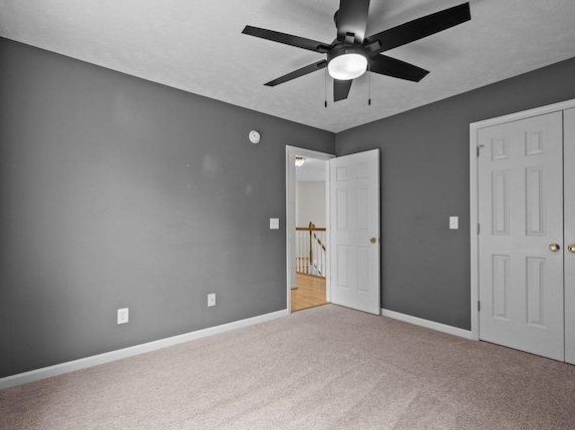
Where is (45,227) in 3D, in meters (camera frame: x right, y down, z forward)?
(-1.85, 0.09, 2.38)

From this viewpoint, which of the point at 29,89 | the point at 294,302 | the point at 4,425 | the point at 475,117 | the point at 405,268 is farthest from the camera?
the point at 294,302

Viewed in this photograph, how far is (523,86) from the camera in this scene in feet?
9.10

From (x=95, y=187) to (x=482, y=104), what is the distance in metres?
3.64

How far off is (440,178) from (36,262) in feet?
12.3

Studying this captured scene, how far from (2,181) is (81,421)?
5.67ft

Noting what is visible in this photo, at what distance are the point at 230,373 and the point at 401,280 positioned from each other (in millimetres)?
2266

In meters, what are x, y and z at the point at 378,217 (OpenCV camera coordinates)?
(1.16, 0.03, 3.89)

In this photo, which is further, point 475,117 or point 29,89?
point 475,117

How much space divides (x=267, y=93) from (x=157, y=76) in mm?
1037

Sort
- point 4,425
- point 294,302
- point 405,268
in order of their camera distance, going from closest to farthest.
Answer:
point 4,425, point 405,268, point 294,302

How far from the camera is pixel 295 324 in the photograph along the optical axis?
353cm

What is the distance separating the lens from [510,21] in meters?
2.03

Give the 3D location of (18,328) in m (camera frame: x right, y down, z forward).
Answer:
(-1.97, 0.83, 2.26)

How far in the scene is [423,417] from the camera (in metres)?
1.82

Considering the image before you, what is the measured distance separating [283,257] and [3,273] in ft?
8.45

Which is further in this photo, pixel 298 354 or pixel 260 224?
pixel 260 224

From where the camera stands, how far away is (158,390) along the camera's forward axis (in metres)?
2.16

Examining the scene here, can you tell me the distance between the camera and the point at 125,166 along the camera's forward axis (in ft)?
9.02

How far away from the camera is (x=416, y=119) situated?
3.55 m

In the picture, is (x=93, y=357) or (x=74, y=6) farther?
(x=93, y=357)

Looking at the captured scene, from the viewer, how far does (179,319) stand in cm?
301

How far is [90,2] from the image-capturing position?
6.24 feet
